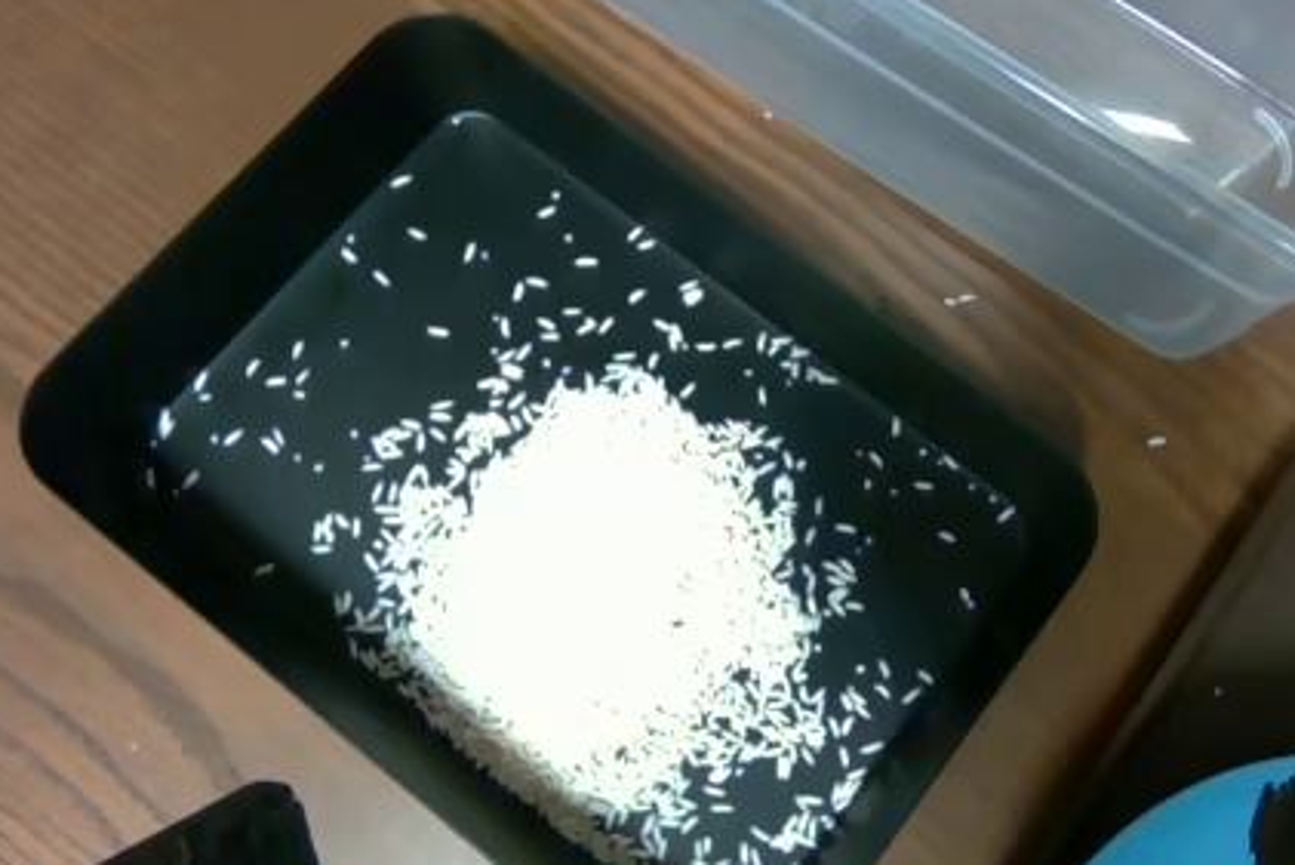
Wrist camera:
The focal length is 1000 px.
- How much length does the black tray seen at (441, 109) have?
1. 27.6cm 2. 38.8cm 3. 19.7cm 4. 54.6cm
- 1
